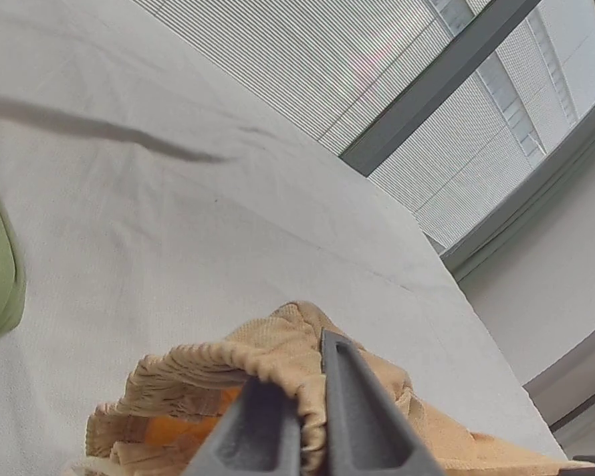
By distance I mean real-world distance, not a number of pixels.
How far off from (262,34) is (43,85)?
0.91 metres

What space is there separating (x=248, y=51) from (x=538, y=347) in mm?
2051

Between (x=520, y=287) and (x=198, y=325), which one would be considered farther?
(x=520, y=287)

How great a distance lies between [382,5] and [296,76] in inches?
17.16

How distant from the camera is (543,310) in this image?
1.71 metres

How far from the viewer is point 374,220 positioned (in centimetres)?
106.1

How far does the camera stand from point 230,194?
533 mm

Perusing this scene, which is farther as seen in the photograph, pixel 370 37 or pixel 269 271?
pixel 370 37

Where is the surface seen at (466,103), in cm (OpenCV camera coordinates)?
(77.9, -58.3, 139.3)

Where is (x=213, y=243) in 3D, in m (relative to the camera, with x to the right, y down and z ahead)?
(-0.103, 0.008, 0.428)

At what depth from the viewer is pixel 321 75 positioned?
4.038 ft

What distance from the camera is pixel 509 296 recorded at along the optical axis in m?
1.87

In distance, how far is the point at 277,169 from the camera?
76.1 centimetres

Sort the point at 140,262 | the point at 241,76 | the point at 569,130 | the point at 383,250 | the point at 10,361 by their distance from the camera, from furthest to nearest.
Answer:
the point at 569,130
the point at 241,76
the point at 383,250
the point at 140,262
the point at 10,361

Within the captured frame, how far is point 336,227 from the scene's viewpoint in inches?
30.76

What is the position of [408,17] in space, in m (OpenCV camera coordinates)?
(0.448, -0.853, 1.146)

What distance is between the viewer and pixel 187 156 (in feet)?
1.66

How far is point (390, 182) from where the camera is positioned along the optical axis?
1.59 metres

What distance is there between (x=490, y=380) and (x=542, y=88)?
150.6cm

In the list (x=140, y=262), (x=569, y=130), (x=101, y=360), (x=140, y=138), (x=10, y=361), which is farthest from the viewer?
(x=569, y=130)

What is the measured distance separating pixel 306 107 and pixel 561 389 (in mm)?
2460

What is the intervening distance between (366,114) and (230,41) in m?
0.67

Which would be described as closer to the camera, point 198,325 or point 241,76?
point 198,325
